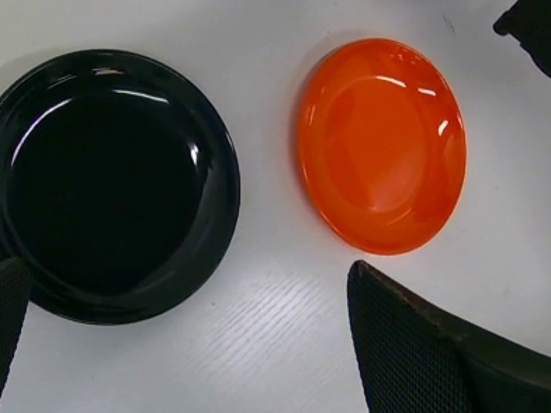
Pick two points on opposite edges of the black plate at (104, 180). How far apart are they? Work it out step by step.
Actual span ~ 14.8 cm
Edge pixels: (9, 88), (203, 282)
Apparent span = sqrt((203 - 9)**2 + (282 - 88)**2) = 274 px
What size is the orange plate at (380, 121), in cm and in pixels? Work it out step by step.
Actual span ~ 14.9 cm
Edge pixels: (382, 40), (382, 253)
Apparent span = 253 - 40 = 213 px
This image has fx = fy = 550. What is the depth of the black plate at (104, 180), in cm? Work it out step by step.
Distance from the camera = focal length * actual span / apparent span = 550 * 14.8 / 274 = 29.7 cm
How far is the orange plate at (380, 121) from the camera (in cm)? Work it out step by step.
Distance from the camera = focal length * actual span / apparent span = 550 * 14.9 / 213 = 38.5 cm
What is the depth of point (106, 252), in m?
0.31
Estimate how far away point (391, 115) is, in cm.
40.0
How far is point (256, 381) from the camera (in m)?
0.35
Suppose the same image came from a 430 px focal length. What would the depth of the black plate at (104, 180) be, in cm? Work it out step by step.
Distance from the camera = focal length * actual span / apparent span = 430 * 14.8 / 274 = 23.2 cm
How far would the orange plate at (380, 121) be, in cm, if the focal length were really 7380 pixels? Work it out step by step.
Distance from the camera = focal length * actual span / apparent span = 7380 * 14.9 / 213 = 516.3 cm
